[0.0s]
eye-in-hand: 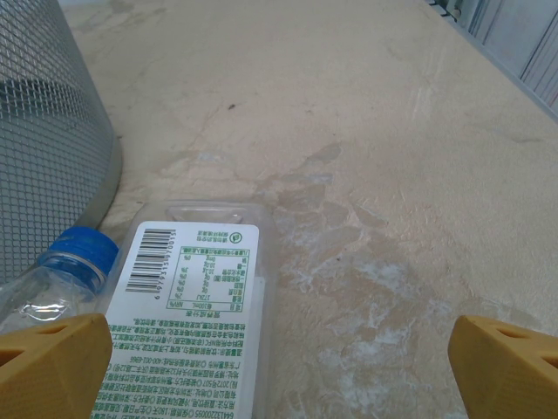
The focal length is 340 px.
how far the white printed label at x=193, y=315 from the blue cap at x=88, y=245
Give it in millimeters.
73 millimetres
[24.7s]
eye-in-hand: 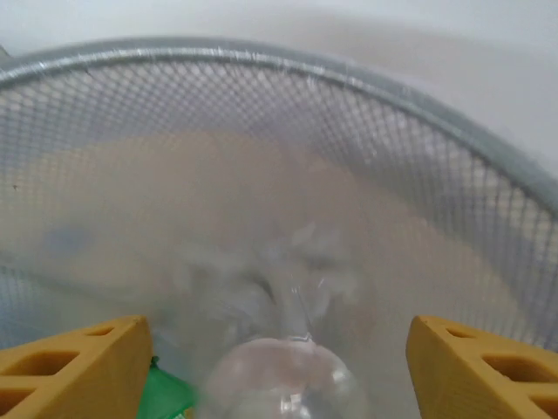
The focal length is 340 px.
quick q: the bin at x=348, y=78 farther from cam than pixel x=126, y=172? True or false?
false
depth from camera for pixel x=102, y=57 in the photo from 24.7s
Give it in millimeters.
102 millimetres
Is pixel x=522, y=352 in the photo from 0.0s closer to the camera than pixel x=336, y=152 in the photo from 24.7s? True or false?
true
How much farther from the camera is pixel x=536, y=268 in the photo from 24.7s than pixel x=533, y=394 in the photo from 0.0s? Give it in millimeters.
30 millimetres
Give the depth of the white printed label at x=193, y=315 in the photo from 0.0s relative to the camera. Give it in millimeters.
121 millimetres
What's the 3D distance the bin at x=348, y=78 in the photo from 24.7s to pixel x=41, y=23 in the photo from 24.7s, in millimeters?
477 millimetres
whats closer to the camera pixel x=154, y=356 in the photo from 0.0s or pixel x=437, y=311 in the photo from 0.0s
pixel x=154, y=356 in the photo from 0.0s
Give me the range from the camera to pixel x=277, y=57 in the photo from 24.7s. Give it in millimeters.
103 millimetres
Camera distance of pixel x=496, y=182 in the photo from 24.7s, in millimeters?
94 millimetres
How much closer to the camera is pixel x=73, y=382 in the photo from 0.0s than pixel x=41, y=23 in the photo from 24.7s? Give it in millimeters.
335 millimetres
